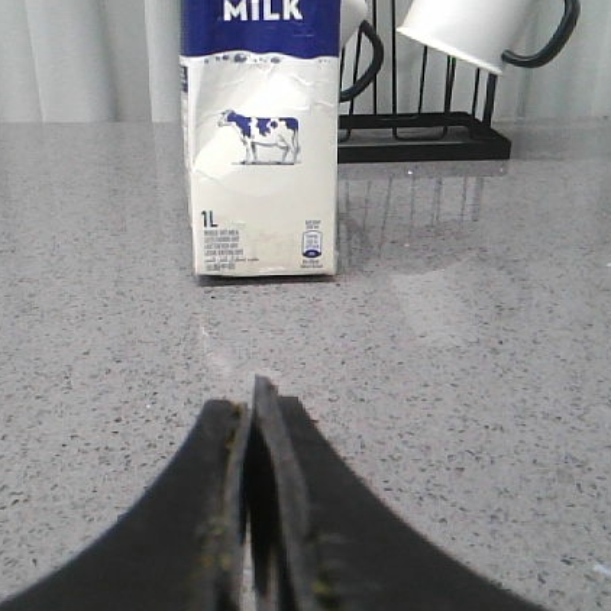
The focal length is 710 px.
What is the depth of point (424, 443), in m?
0.25
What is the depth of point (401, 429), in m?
0.26
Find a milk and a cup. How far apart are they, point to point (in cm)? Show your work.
Milk: at (258, 60), depth ≈ 32.8 cm
Cup: at (471, 9), depth ≈ 51.6 cm
Difference across the image ≈ 18.2 cm
Depth difference = 51.6 - 32.8 = 18.8 cm
Straight-line distance = sqrt(difference across the image^2 + depth difference^2) = sqrt(18.2^2 + 18.8^2) = 26.2 cm
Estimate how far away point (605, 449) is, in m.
0.24
